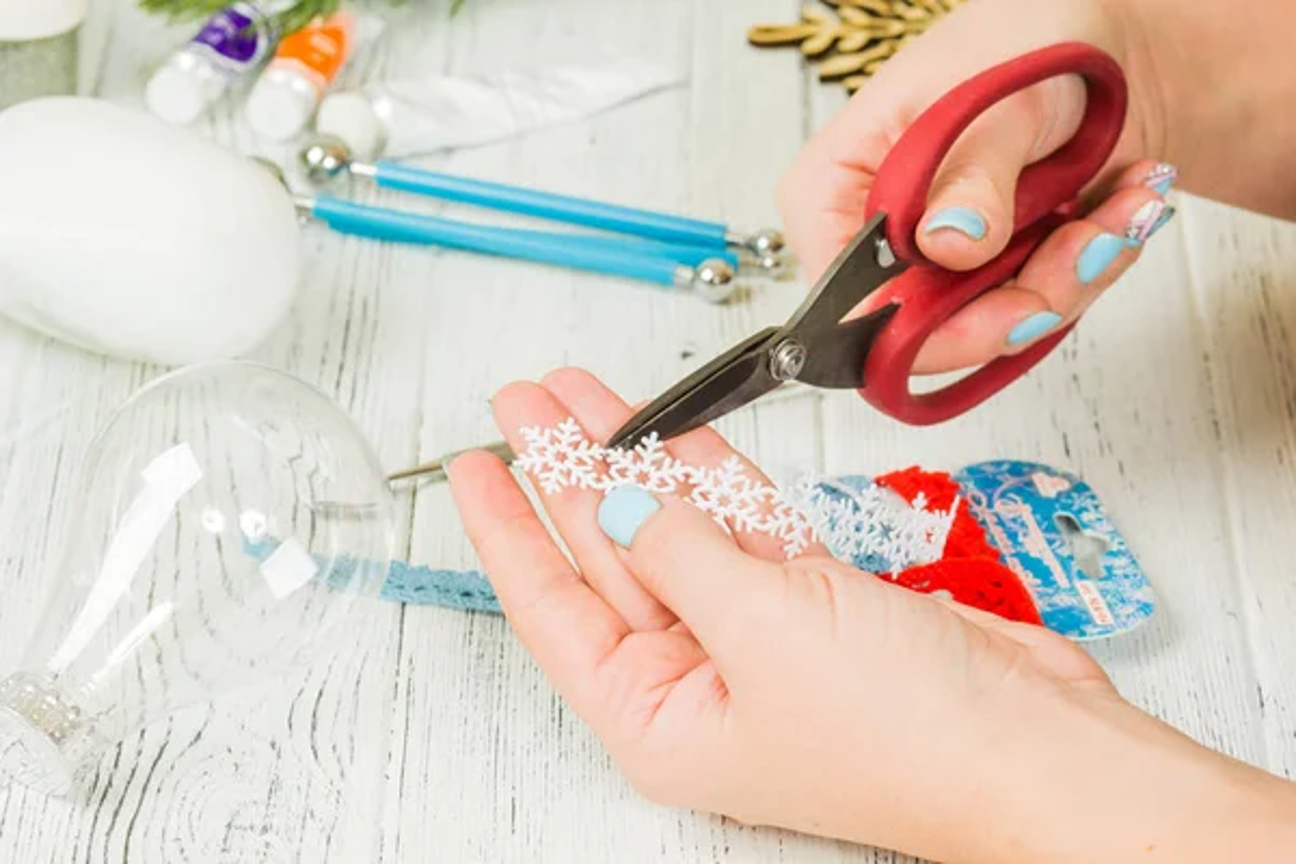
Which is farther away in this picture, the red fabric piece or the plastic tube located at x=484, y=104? The plastic tube
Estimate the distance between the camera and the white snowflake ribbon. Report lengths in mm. 631 mm
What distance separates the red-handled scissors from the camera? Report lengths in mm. 629 mm
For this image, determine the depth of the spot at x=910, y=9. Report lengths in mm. 870 mm
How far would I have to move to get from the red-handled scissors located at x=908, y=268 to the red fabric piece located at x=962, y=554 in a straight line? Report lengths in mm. 77 mm
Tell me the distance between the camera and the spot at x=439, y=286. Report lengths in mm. 760 mm
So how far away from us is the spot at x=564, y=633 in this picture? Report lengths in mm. 596 mm
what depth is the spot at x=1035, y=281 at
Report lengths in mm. 654 mm
